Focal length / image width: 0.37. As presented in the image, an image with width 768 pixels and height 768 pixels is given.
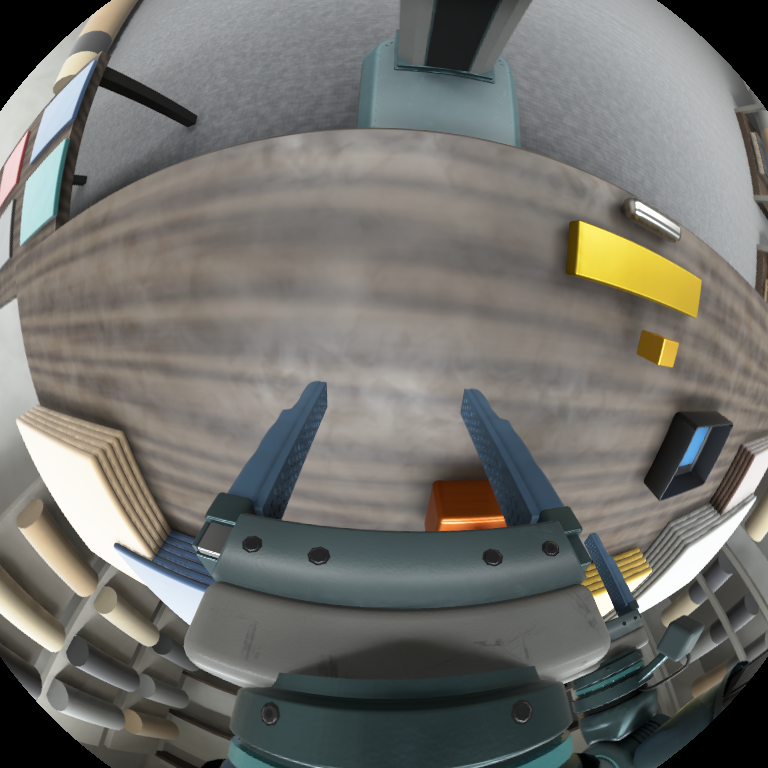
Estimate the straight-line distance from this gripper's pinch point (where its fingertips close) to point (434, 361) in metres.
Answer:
0.083

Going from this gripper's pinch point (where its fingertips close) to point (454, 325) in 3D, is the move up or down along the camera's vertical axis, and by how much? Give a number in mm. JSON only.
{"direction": "up", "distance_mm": 56}

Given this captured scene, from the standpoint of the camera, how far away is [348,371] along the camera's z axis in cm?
24.3

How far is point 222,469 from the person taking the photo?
0.296 m

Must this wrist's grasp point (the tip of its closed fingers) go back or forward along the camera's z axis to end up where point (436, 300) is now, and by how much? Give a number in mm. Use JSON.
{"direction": "forward", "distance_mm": 50}

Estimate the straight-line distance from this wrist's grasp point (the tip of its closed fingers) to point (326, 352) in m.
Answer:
0.095

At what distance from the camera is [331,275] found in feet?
0.696

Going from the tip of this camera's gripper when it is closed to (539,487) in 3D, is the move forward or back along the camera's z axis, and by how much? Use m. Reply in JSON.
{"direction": "back", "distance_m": 0.085}

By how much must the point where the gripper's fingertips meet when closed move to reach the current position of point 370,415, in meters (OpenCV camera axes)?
(-0.019, 0.021, 0.091)

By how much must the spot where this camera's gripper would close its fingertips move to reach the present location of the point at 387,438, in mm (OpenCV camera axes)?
(-3, 44, 100)

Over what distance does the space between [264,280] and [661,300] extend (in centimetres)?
38.7

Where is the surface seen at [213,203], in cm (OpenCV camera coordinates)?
(-15.2, -16.1, 18.5)

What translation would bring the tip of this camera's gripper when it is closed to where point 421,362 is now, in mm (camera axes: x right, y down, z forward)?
(25, -27, 70)

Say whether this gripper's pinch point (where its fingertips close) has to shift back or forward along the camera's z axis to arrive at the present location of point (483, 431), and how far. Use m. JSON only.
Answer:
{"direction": "back", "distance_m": 0.042}

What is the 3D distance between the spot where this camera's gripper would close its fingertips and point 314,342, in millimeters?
103

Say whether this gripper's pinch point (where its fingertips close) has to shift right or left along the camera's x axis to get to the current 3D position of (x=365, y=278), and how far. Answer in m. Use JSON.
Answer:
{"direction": "left", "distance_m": 0.021}

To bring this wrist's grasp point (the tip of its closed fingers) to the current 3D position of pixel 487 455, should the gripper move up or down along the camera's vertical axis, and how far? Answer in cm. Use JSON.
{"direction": "down", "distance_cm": 2.3}

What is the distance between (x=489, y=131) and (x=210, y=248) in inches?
29.96

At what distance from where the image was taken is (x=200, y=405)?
262mm

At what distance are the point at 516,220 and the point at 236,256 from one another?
237 millimetres
